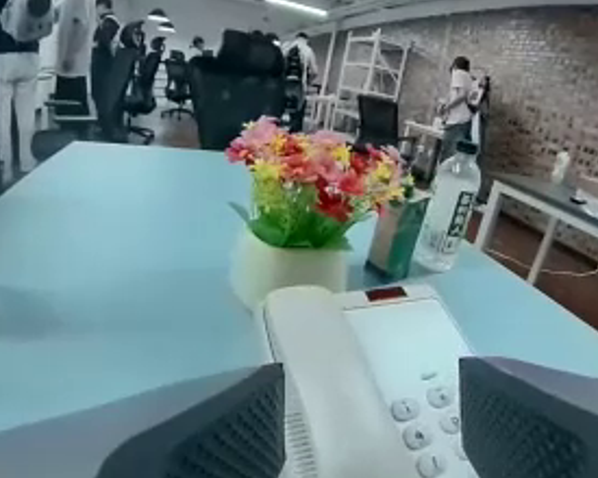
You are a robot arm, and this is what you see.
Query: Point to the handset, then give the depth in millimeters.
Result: (x=335, y=450), 153 millimeters
